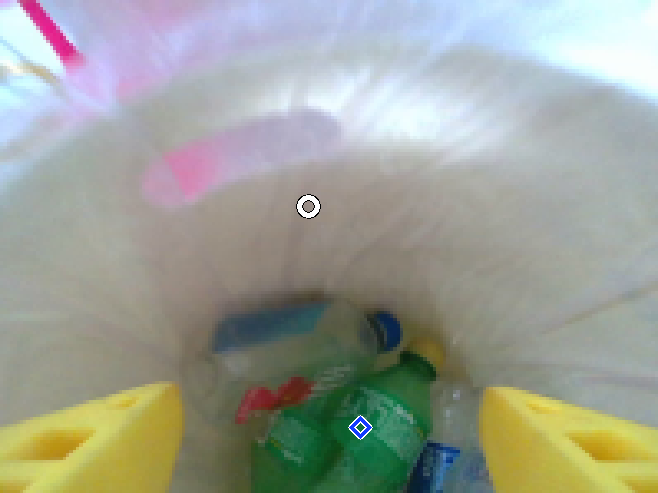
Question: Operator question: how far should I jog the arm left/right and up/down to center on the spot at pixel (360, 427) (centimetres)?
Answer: 1.8 cm to the right / 14.0 cm down.

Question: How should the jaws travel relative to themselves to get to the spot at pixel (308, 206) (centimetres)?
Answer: 1.2 cm to the left / 0.6 cm up / 12.8 cm forward.

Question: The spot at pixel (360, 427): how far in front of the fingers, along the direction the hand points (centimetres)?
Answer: 11.9 cm.

